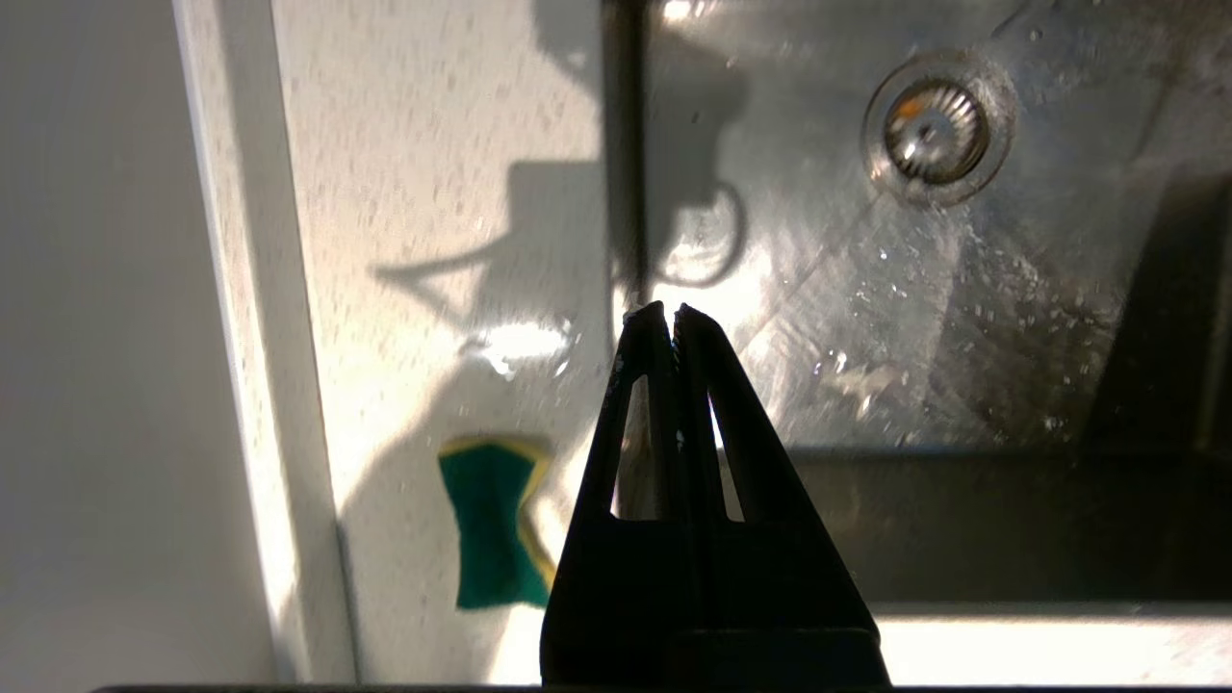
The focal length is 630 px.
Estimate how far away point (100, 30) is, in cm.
20.9
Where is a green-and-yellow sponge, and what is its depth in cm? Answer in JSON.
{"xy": [490, 526], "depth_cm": 32.2}
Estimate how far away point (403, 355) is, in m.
0.313
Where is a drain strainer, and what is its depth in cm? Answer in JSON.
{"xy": [936, 131], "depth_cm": 51.3}
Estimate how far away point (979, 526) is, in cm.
44.3
